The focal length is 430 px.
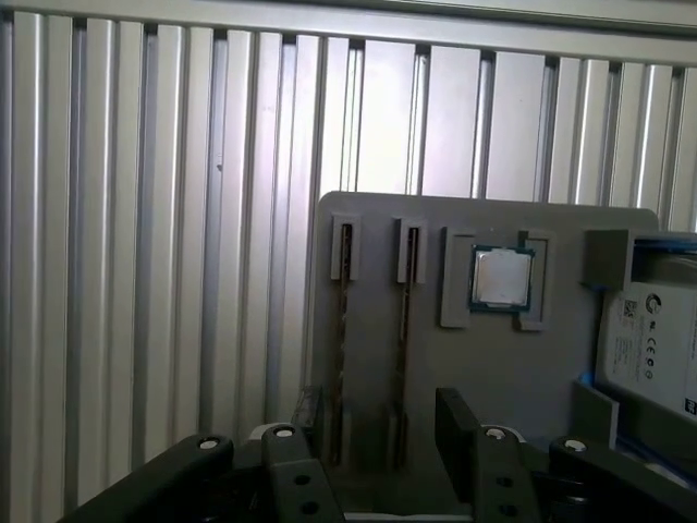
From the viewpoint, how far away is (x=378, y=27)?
0.824 ft

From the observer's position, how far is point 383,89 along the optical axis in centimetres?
25.3

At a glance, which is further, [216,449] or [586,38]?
[586,38]

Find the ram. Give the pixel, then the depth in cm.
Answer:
[404,328], 25.3 cm

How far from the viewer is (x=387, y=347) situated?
255 millimetres

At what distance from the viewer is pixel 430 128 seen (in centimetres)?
25.5

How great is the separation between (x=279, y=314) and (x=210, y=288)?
44 millimetres

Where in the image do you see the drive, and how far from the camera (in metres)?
(650, 343), 0.215 metres

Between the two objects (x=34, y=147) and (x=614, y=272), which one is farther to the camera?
(x=34, y=147)

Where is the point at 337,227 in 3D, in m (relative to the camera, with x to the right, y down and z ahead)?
(-0.006, -0.021, 0.232)

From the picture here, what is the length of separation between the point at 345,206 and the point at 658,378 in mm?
183

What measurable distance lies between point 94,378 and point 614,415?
297 millimetres

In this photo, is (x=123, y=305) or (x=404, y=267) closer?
(x=404, y=267)

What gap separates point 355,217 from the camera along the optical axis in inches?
9.10

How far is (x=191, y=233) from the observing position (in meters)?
0.26

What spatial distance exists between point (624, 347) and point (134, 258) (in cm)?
28.3

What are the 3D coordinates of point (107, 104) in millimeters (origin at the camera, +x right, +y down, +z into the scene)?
(-141, -94, 248)

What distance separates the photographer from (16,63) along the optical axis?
245 millimetres

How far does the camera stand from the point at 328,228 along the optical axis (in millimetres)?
248

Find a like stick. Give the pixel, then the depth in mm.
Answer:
(343,328), 253 mm

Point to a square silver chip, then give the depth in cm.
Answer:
[501, 276], 24.4 cm
